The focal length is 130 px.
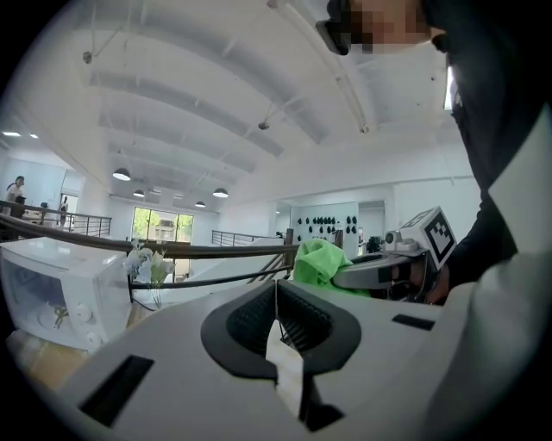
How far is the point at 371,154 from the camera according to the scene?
2216mm

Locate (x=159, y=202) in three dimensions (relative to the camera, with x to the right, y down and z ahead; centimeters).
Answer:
(-513.4, -67.0, 474.5)

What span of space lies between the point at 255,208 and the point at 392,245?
490.5 centimetres

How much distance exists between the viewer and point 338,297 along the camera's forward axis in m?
0.069

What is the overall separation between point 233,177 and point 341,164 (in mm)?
4151

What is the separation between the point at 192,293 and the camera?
1613 mm

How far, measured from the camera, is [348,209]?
4.139 metres

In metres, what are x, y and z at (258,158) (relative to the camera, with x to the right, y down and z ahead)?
(-0.545, -2.012, 4.206)

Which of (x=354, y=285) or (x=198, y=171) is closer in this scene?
(x=354, y=285)

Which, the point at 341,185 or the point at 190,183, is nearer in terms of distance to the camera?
the point at 341,185

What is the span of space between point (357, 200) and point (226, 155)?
4.683 meters

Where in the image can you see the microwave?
(52, 294)

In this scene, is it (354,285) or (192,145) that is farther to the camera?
(192,145)

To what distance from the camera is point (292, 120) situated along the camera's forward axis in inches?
92.81

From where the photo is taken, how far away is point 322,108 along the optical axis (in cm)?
207.9

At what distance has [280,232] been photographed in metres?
5.454

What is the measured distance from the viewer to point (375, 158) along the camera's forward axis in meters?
2.155

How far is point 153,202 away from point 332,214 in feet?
24.632
